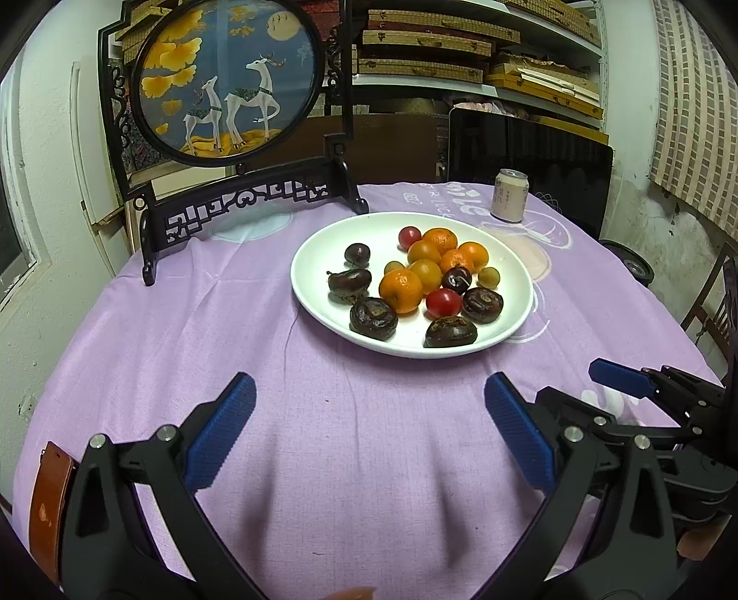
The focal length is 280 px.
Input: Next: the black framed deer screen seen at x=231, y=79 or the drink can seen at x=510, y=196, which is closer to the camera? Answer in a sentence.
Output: Comparing the black framed deer screen seen at x=231, y=79 with the drink can seen at x=510, y=196, the nearer to the camera is the black framed deer screen.
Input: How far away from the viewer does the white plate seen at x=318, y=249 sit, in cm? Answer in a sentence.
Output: Relative to the camera, the white plate seen at x=318, y=249 sits at a depth of 32.9 centimeters.
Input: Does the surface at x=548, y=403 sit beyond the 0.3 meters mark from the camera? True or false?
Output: False.
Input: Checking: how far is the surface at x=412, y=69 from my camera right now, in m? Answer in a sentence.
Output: From where the picture was taken, the surface at x=412, y=69 is about 0.861 meters away.
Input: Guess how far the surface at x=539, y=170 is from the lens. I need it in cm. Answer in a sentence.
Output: The surface at x=539, y=170 appears at a camera distance of 101.0 centimeters.
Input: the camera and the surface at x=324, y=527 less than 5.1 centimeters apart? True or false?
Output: False.
